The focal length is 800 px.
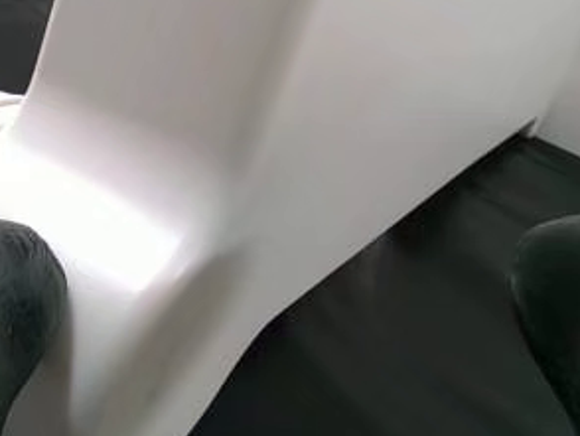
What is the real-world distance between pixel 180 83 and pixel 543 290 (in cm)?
5.1

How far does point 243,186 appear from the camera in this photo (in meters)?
0.107

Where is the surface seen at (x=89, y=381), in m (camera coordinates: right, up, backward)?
(-0.026, -0.021, -0.103)

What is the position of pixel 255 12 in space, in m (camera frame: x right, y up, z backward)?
(-0.004, 0.025, -0.096)

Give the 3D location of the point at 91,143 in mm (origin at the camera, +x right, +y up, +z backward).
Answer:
(-28, 11, -109)

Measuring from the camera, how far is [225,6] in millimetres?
97

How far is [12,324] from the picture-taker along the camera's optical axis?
0.275 feet

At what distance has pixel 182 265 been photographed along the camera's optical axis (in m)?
0.107

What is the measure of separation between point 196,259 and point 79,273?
0.016 m

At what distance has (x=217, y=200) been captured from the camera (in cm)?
10.6

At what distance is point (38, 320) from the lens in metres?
0.093

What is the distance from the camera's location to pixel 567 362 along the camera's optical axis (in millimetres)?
91

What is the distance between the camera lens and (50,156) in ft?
0.364

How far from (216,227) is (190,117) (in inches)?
0.60

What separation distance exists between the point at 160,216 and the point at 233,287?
22 millimetres

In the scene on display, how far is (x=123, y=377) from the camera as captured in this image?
0.346 feet
